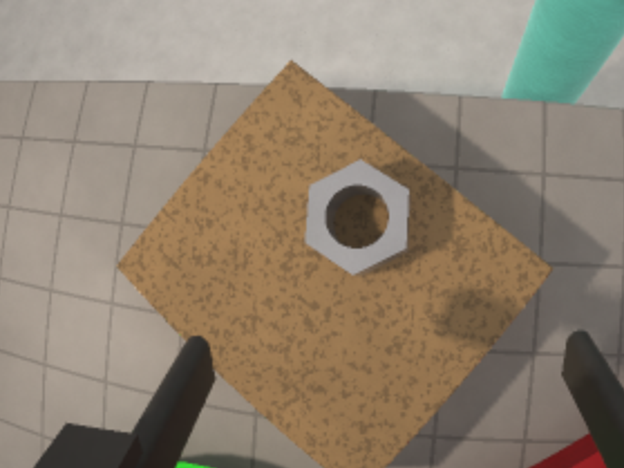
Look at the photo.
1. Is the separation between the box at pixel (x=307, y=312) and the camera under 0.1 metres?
Nope.
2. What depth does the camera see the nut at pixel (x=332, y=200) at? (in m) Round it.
From the lens, the nut at pixel (x=332, y=200) is about 0.22 metres away.
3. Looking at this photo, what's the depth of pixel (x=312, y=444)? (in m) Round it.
From the viewpoint of this photo, pixel (x=312, y=444) is 0.22 metres away.
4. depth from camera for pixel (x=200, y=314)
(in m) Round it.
As far as I can tell, pixel (x=200, y=314) is 0.24 metres from the camera.
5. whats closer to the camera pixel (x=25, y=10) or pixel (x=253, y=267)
For pixel (x=25, y=10) versus pixel (x=253, y=267), closer to the camera is pixel (x=253, y=267).
